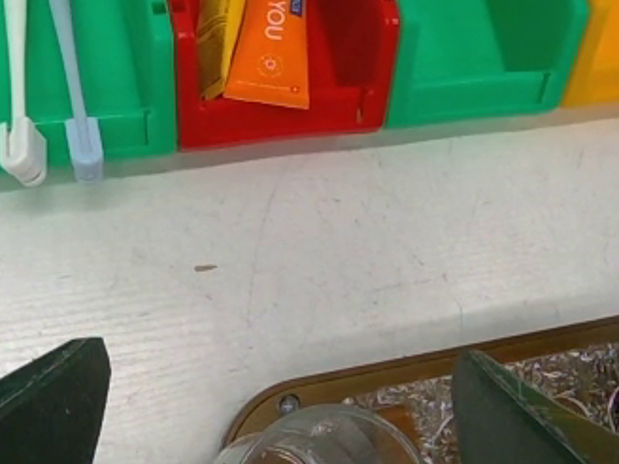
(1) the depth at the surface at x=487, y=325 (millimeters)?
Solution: The depth is 455 mm.
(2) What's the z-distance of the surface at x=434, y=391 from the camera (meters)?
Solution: Somewhere near 0.338 m.
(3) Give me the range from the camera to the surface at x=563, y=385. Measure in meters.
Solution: The camera is 0.355 m from the surface at x=563, y=385.
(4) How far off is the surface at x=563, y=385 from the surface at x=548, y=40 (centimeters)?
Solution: Straight line: 21.8 cm.
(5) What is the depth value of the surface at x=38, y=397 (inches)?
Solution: Approximately 4.4 in.
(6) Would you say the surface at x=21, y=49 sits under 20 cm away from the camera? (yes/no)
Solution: No.
